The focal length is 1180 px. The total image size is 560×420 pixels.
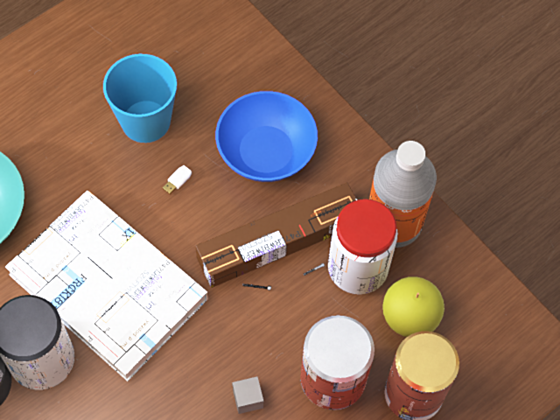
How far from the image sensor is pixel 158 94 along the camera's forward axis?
146.5 cm

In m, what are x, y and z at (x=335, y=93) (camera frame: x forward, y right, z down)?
(1.499, 0.070, -0.148)

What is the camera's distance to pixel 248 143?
1461mm

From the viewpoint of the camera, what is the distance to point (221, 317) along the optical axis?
4.483 ft

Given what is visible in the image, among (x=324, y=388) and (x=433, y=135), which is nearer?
(x=324, y=388)

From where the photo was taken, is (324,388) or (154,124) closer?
(324,388)

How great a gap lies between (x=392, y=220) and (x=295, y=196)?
0.591 ft

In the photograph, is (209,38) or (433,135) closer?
(209,38)

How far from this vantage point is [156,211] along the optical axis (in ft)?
4.668

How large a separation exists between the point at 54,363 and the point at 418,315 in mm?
400

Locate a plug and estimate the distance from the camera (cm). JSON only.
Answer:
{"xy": [177, 179], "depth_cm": 143.2}

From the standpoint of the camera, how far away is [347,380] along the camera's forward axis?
1226 millimetres

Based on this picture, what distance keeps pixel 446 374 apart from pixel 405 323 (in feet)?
0.371

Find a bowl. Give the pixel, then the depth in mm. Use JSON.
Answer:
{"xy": [266, 136], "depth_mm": 1466}

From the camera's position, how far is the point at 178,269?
53.73 inches

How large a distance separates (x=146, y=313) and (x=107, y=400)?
4.16 inches

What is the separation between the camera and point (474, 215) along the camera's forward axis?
228.4cm

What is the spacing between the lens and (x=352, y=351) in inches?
48.68

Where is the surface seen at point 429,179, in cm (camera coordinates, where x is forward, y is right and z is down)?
(129.9, 16.4, -3.3)
